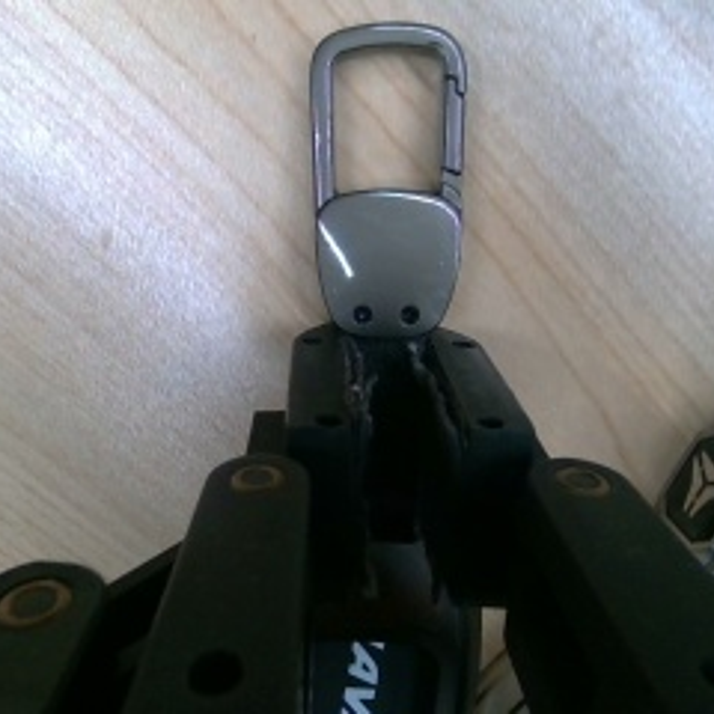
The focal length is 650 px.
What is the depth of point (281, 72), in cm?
9.2
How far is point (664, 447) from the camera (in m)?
0.110
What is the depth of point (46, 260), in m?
0.100
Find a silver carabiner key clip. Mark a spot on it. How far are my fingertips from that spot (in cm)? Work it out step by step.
Where the fingertips would meet: at (380, 394), depth: about 11.2 cm
Silver carabiner key clip: at (388, 230), depth: about 8.1 cm
Ahead = object depth - fingertip depth = 8.1 - 11.2 = -3.1 cm
Right of the fingertips: about -0.1 cm
Down from the fingertips: about -2.2 cm
Total distance = sqrt(ahead^2 + right^2 + down^2) = sqrt((-3.1)^2 + (-0.1)^2 + (-2.2)^2) = 3.8 cm
